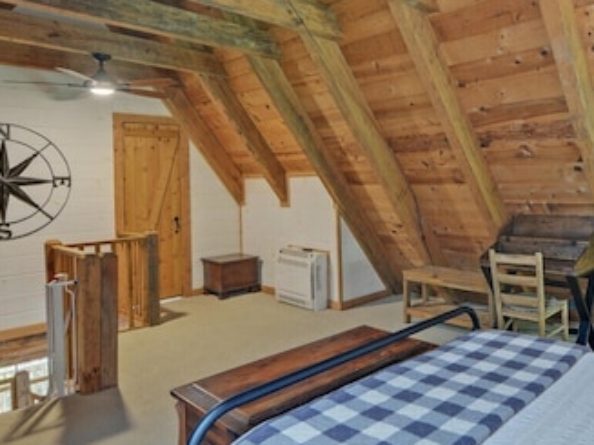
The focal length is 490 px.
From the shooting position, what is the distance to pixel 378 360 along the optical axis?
2.27 m

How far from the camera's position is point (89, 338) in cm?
359

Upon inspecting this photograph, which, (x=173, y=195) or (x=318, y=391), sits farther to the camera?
(x=173, y=195)

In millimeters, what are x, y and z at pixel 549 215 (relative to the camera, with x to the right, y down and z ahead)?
(1936, -52, 3468)

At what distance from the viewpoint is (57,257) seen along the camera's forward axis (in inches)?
188

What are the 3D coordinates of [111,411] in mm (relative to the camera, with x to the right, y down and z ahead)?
(-1048, 1122, 3288)

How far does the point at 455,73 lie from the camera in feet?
10.2

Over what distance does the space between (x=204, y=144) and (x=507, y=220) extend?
3.86 m

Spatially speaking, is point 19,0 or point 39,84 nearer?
point 19,0

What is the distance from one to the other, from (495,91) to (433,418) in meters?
2.28

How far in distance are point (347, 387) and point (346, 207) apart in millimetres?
3310

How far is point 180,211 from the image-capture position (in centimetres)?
636

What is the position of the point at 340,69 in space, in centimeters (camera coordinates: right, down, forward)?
(35, -113, 362)

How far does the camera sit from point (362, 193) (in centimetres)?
486

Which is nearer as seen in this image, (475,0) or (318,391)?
(318,391)

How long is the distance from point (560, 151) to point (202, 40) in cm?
266

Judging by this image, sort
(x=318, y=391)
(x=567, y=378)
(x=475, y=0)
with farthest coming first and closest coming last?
(x=475, y=0) → (x=318, y=391) → (x=567, y=378)

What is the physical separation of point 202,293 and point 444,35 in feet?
14.8

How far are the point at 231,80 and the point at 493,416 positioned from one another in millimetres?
4354

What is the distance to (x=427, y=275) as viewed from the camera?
4325 mm

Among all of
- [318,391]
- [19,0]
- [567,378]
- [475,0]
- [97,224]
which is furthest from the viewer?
[97,224]

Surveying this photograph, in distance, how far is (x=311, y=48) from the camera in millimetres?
3492

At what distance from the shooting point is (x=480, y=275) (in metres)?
4.15
